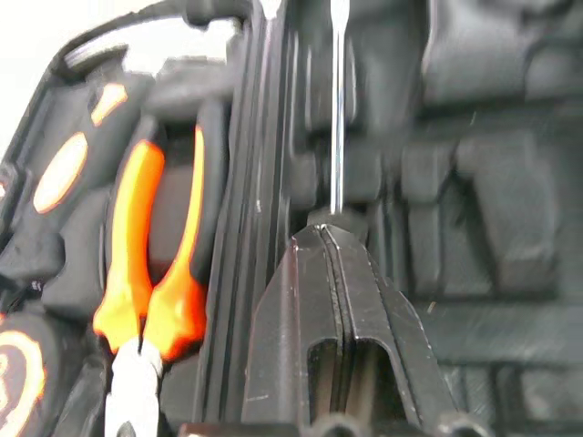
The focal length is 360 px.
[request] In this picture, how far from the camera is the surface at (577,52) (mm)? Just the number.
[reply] 120
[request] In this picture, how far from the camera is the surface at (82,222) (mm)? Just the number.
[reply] 153
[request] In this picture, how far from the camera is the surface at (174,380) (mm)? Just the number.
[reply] 113
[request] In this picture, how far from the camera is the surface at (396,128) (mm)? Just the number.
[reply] 129
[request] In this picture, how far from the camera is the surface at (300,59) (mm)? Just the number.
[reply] 153
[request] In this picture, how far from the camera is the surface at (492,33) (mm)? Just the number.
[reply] 129
